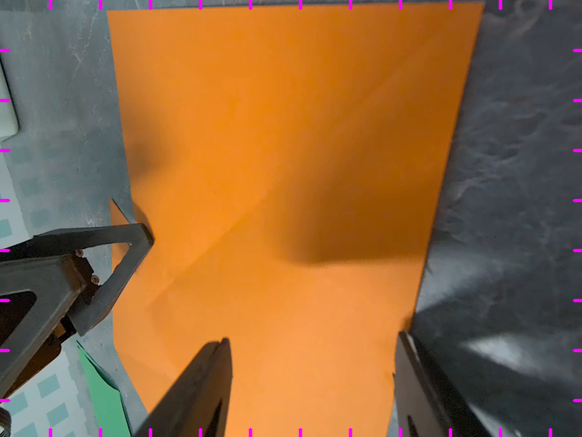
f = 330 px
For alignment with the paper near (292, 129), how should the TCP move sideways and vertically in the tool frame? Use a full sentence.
Before approaching the paper near (292, 129), the arm must first move 0.006 m to the left and 0.055 m up.
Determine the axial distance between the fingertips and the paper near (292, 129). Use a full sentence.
Projected onto the approach axis, the distance from the fingertips to the paper near (292, 129) comes to 0.041 m.
